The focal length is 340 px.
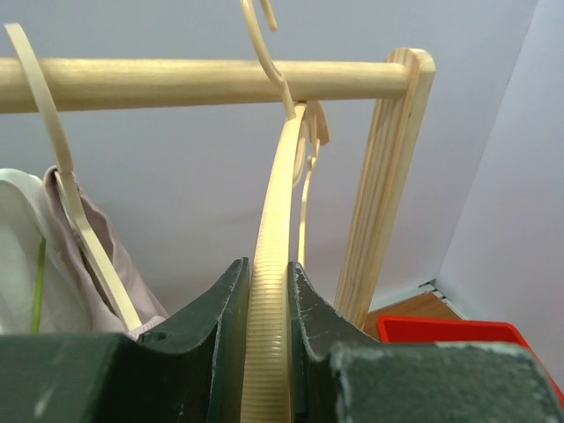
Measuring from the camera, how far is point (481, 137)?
0.74m

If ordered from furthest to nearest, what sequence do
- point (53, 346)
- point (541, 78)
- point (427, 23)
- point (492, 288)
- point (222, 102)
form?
point (492, 288) > point (541, 78) > point (427, 23) > point (222, 102) > point (53, 346)

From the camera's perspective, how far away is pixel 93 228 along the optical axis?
1.117 ft

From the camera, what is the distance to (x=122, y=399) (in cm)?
3.8

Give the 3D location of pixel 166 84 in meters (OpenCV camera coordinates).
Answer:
(-0.072, -0.077, 0.203)

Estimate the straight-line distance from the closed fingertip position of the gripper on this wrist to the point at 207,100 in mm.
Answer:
128

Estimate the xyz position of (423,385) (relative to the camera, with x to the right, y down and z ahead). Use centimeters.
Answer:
(1.3, 1.6, 3.1)

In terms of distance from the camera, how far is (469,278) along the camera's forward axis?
86.1 cm

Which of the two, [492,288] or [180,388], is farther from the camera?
[492,288]

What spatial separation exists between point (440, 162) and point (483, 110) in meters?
0.14

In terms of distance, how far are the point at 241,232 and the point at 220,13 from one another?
12.99 inches

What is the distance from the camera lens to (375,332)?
0.77 meters

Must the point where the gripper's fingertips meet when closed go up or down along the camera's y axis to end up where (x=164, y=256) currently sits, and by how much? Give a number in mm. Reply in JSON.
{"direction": "down", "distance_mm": 44}

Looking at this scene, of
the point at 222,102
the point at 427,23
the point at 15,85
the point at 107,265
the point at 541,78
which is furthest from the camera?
the point at 541,78

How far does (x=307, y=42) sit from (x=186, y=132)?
211 millimetres

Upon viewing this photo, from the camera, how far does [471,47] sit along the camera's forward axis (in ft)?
2.00

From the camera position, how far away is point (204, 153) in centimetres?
49.8

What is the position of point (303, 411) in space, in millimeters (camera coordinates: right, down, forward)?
(3, 36, 62)

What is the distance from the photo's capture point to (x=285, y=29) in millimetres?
458

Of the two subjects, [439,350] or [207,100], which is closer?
[439,350]

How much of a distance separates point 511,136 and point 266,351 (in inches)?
30.97

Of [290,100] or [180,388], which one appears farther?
[290,100]

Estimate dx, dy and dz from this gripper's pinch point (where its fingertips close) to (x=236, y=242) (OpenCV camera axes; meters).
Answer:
(-0.081, 0.025, 0.455)

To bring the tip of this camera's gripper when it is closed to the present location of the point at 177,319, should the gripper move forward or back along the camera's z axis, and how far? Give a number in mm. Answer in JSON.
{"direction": "back", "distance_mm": 63}

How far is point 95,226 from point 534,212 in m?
0.78

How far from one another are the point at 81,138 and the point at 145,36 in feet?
0.48

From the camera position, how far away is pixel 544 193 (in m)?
0.67
